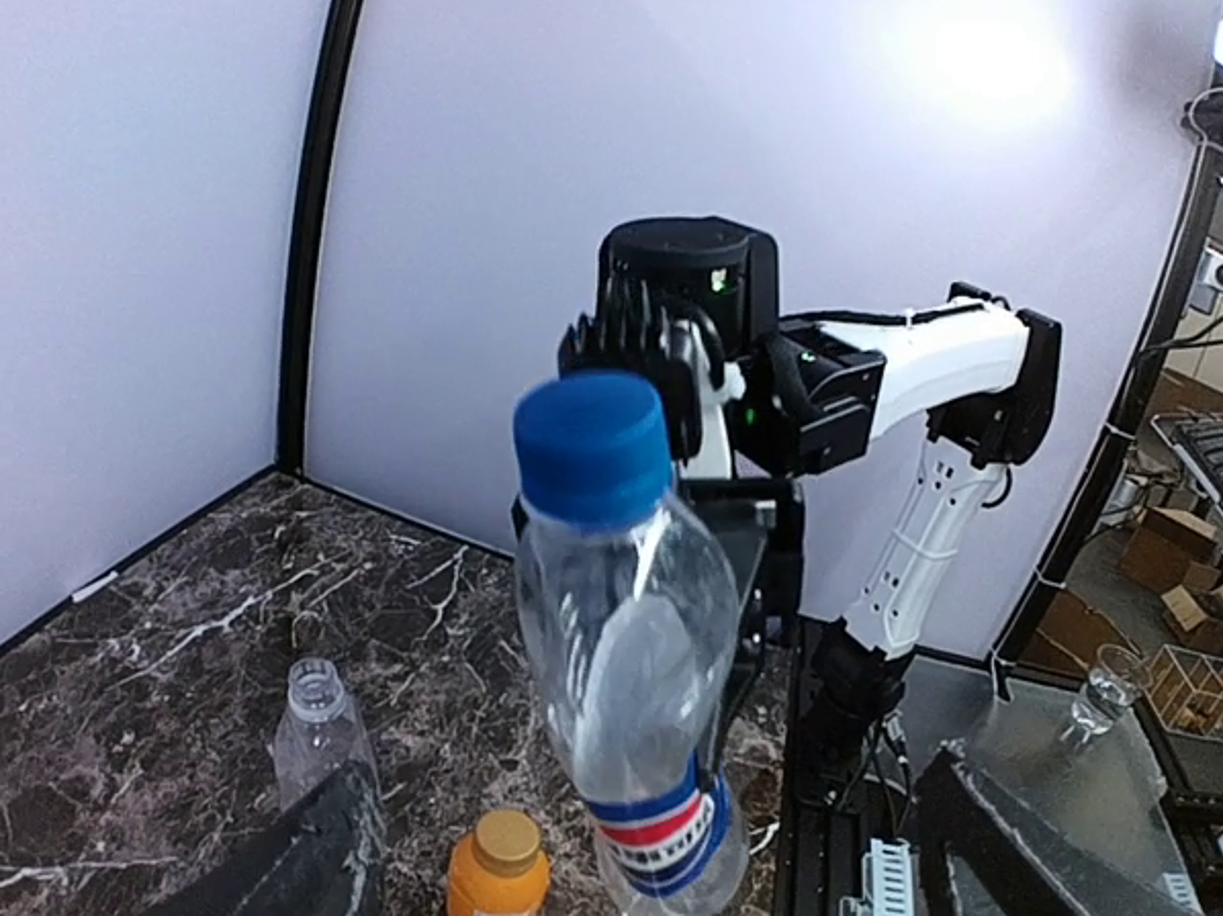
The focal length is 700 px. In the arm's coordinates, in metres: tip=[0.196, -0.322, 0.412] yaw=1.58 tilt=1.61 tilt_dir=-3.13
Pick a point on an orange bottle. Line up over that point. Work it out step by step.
Orange bottle: at (497, 863)
Spot straight below the gripper: below the picture
Offset right in the picture ≈ -0.018 m
Offset up in the picture ≈ 0.164 m
Picture right, in the arm's axes = (cos(yaw), sin(yaw)) = (cos(1.58), sin(1.58)) = (-0.009, 1.000)
Picture up, in the arm's axes = (-sin(yaw), cos(yaw)) = (-1.000, -0.009)
Move = offset right × picture right + offset up × picture up = -0.018 × (-0.009, 1.000) + 0.164 × (-1.000, -0.009) = (-0.164, -0.019) m
New position = tip + move = (0.196, -0.322) + (-0.164, -0.019) = (0.032, -0.341) m
Distance to move = √((-0.164)² + (-0.019)²) = 0.165 m
Lined up already (within 0.02 m)? 0.165 ≥ 0.02, so no
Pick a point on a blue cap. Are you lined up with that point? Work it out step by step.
Blue cap: at (587, 430)
Spot straight below the gripper: below the picture
Offset right in the picture ≈ -0.020 m
Offset up in the picture ≈ 0.040 m
Picture right, in the arm's axes = (cos(yaw), sin(yaw)) = (cos(1.58), sin(1.58)) = (-0.009, 1.000)
Picture up, in the arm's axes = (-sin(yaw), cos(yaw)) = (-1.000, -0.009)
Move = offset right × picture right + offset up × picture up = -0.020 × (-0.009, 1.000) + 0.040 × (-1.000, -0.009) = (-0.040, -0.020) m
New position = tip + move = (0.196, -0.322) + (-0.040, -0.020) = (0.156, -0.342) m
Distance to move = √((-0.040)² + (-0.020)²) = 0.045 m
Lined up (within 0.02 m)? 0.045 ≥ 0.02, so no
